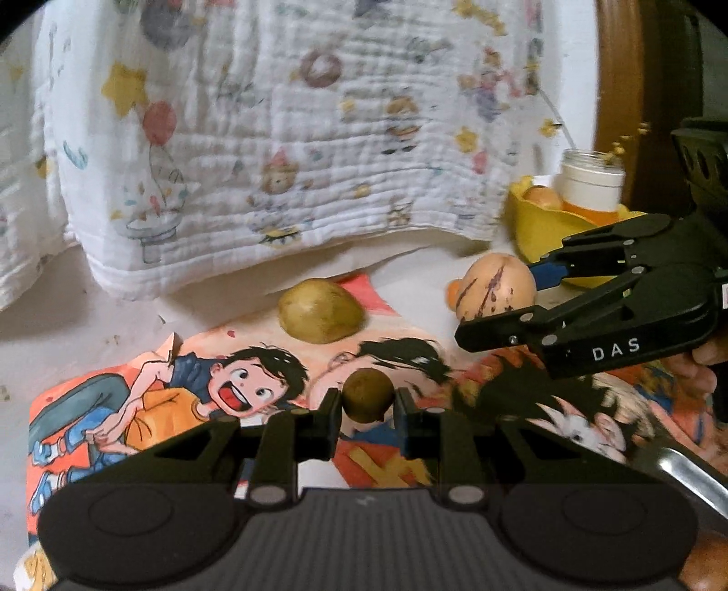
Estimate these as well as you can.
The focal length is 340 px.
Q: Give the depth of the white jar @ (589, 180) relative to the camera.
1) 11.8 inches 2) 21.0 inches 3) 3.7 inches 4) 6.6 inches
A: 1)
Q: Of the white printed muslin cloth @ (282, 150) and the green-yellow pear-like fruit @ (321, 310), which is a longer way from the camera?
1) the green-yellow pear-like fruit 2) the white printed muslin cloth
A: 1)
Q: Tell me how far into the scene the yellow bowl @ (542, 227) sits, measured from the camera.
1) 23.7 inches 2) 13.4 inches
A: 2)
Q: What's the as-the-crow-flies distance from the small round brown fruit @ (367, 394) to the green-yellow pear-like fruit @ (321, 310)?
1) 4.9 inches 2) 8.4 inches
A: 1)
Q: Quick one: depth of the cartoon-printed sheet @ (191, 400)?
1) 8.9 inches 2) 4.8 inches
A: 1)
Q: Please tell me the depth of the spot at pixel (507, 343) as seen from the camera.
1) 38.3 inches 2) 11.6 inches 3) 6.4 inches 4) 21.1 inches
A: 3)
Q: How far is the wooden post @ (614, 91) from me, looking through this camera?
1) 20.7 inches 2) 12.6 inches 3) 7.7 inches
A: 2)
